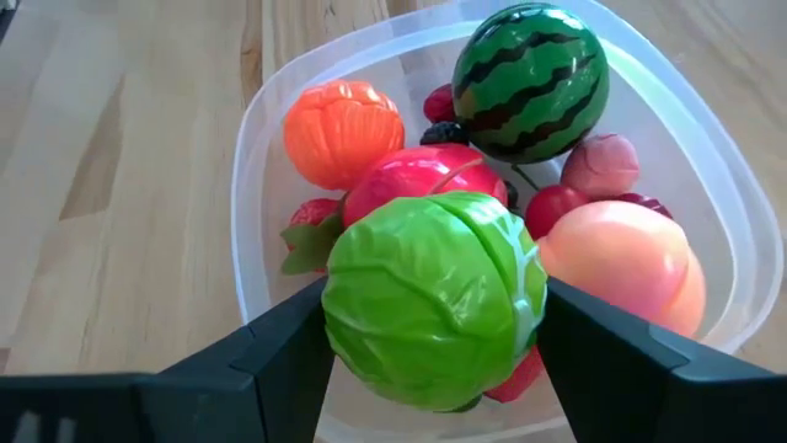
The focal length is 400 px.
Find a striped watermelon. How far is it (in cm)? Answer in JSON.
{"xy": [530, 81], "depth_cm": 13.5}
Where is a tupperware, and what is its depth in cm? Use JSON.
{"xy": [262, 135], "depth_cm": 21.9}
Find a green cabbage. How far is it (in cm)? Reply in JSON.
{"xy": [433, 299], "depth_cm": 7.3}
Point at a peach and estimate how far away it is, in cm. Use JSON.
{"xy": [621, 261], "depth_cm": 10.9}
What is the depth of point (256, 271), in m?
0.188
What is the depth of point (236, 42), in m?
0.273
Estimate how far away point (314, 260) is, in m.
0.150
